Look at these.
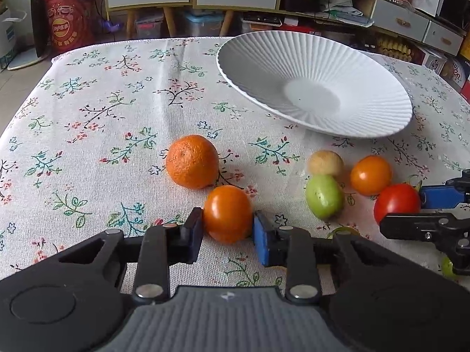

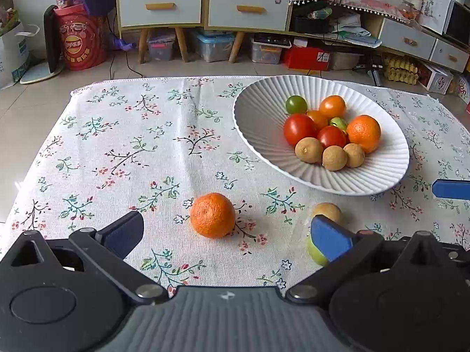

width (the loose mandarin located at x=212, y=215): 0.036m.
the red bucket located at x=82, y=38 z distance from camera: 1.014m.
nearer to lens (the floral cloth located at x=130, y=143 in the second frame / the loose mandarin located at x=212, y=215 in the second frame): The loose mandarin.
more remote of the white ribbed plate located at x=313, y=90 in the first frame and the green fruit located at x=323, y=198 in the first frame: The white ribbed plate.
